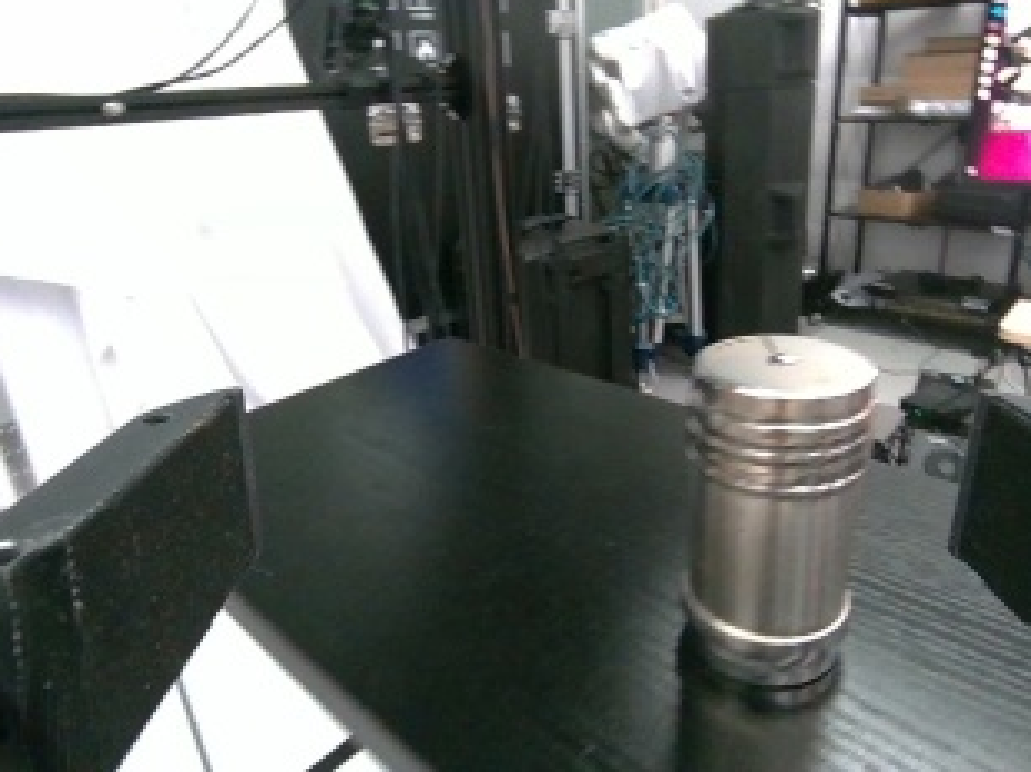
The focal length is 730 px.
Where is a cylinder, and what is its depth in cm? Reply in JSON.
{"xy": [783, 387], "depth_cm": 15.6}
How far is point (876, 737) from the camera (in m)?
0.16
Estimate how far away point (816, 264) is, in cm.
318.9
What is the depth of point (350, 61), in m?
1.18
